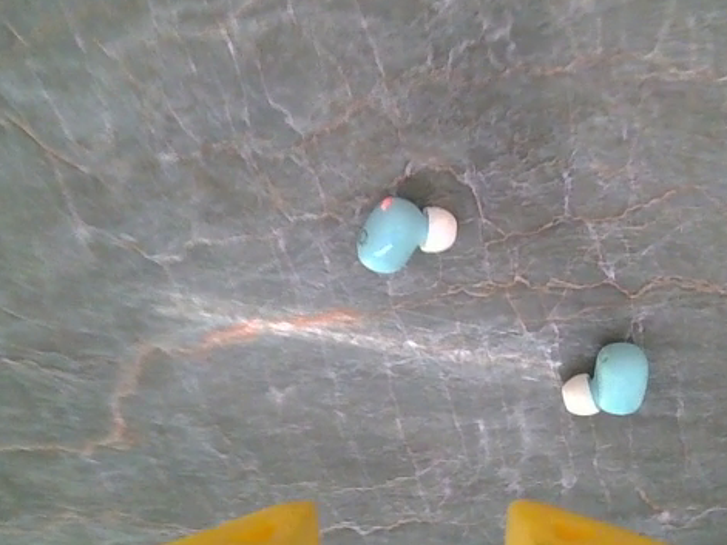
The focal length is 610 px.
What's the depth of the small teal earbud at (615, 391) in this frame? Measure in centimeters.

The distance from the camera to the small teal earbud at (615, 391) is 17.1 cm.

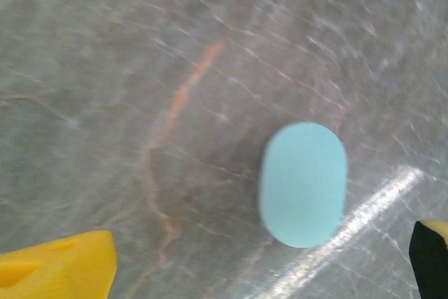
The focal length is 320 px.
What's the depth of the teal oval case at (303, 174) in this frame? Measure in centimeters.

The distance from the camera to the teal oval case at (303, 174) is 15.6 cm.

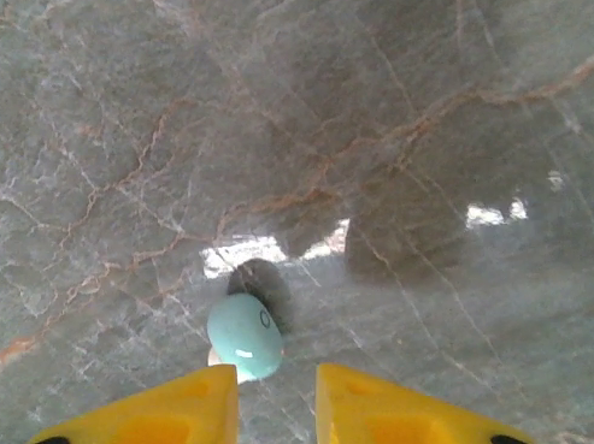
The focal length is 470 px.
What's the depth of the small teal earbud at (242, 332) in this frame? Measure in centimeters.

The distance from the camera to the small teal earbud at (242, 332) is 10.8 cm.

